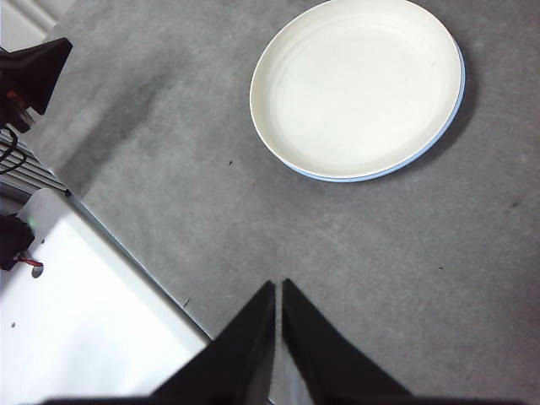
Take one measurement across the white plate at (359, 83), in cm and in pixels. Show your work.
True size ~ 21.0 cm
Opposite edges: (251, 91), (462, 91)
Apparent size = 462 - 251 = 211 px
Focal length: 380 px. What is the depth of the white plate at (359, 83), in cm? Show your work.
Depth = focal length * true size / apparent size = 380 * 21.0 / 211 = 37.8 cm
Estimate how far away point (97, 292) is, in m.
0.43
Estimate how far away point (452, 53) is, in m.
0.35
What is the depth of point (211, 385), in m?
0.07
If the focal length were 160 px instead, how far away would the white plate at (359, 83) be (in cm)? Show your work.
Depth = focal length * true size / apparent size = 160 * 21.0 / 211 = 15.9 cm
